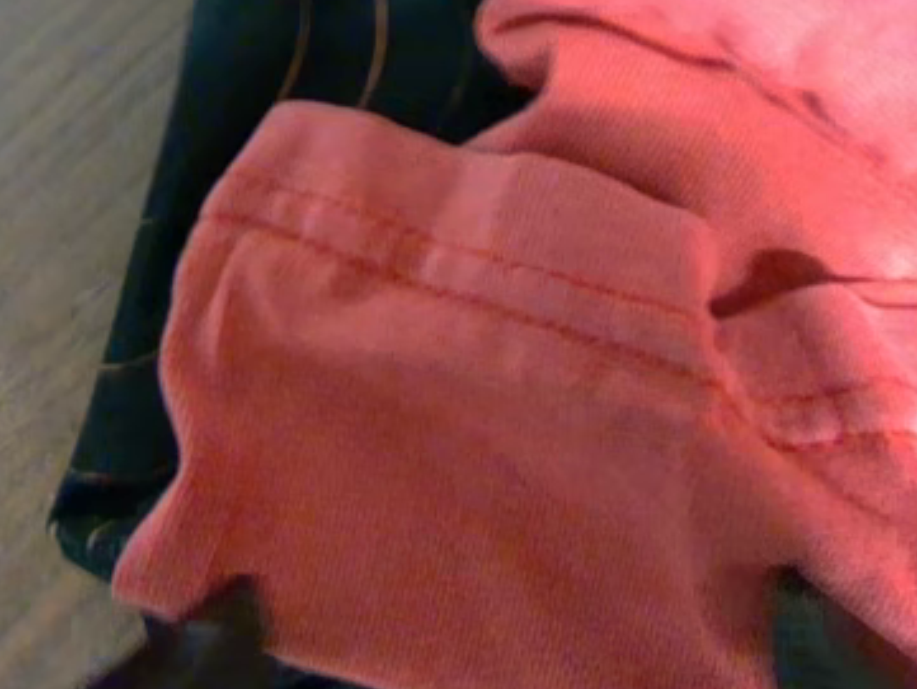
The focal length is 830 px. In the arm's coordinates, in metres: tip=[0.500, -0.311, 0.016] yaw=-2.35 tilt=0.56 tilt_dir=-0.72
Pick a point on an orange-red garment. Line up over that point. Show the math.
Orange-red garment: pixel (849, 306)
Where the gripper would land: (511, 629)
Gap right in the picture: about 0.041 m
Gap up in the picture: about 0.039 m
Picture right, in the arm's axes = (cos(yaw), sin(yaw)) = (cos(-2.35), sin(-2.35)) = (-0.703, -0.711)
Picture up, in the arm's axes = (-sin(yaw), cos(yaw)) = (0.711, -0.703)
Move = gap right * picture right + gap up * picture up = 0.041 * (-0.703, -0.711) + 0.039 * (0.711, -0.703) = (-0.001, -0.057) m
New position = tip + move = (0.500, -0.311) + (-0.001, -0.057) = (0.499, -0.368) m
Distance to move = sqrt((-0.001)^2 + (-0.057)^2) = 0.057 m
Lined up before moving (within 0.02 m)? 0.057 >= 0.02, so no
